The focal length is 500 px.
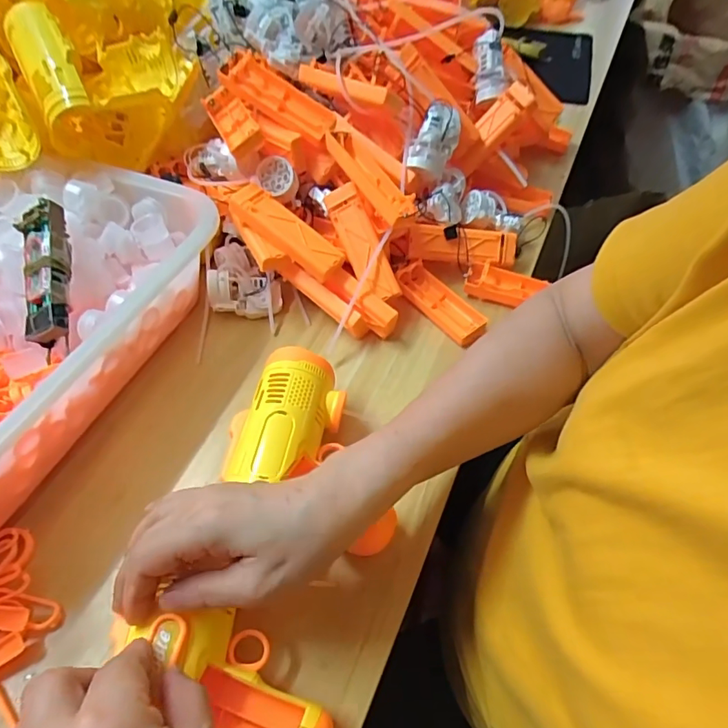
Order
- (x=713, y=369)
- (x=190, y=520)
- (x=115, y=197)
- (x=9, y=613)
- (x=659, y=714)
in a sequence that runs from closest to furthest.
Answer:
(x=659, y=714)
(x=713, y=369)
(x=190, y=520)
(x=9, y=613)
(x=115, y=197)

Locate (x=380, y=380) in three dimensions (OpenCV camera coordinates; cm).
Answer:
(1.4, 1.8, 44.4)

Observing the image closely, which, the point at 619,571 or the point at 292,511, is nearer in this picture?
the point at 619,571

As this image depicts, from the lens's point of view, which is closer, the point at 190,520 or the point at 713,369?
the point at 713,369

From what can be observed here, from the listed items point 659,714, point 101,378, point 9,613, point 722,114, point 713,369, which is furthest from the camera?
point 722,114

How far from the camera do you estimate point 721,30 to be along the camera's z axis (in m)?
1.212

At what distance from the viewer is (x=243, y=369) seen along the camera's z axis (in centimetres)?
45.9

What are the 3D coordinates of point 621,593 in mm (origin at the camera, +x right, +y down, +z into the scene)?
(111, 100, 206)

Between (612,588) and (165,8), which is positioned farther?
(165,8)

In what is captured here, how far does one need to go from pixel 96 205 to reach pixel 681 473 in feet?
1.615

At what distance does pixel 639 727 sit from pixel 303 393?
0.878 ft

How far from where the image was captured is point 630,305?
28.9 cm

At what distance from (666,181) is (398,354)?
1126 millimetres

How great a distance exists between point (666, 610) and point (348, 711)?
0.647ft

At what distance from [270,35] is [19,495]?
0.485 metres

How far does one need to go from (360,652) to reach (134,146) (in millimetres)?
550

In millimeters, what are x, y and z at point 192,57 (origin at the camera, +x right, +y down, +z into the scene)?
(-168, -292, 530)

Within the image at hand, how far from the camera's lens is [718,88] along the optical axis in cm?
103.3

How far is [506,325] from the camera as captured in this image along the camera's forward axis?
13.50 inches

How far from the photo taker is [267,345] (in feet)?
1.553

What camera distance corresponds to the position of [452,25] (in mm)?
545

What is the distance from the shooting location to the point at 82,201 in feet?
1.518

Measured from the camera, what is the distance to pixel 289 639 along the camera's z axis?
0.303 m
